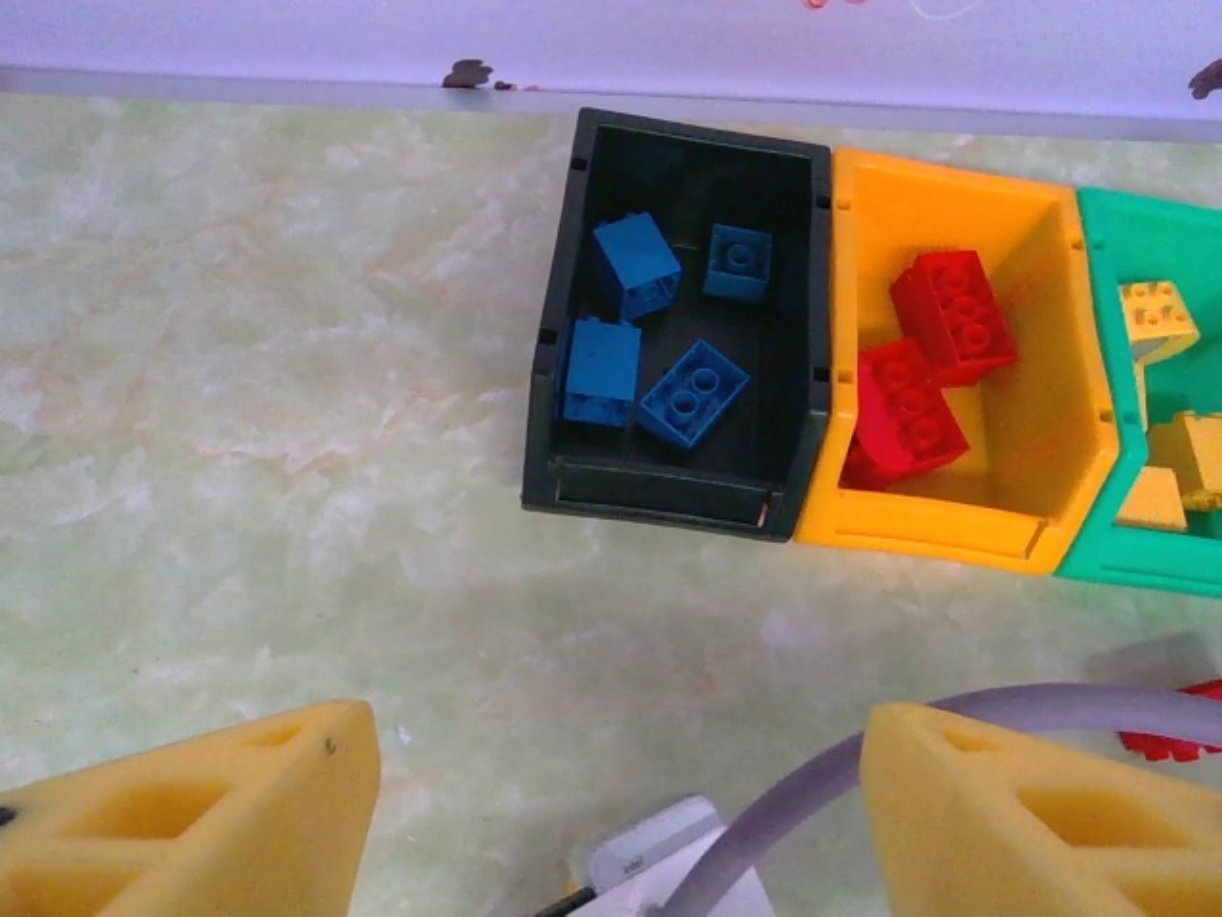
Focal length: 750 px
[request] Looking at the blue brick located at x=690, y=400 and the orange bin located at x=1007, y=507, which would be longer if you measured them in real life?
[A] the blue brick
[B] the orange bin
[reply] B
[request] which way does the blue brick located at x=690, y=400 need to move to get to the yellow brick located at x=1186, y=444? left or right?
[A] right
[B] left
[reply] A
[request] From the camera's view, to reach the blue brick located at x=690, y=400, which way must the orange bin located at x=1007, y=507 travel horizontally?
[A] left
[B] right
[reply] A
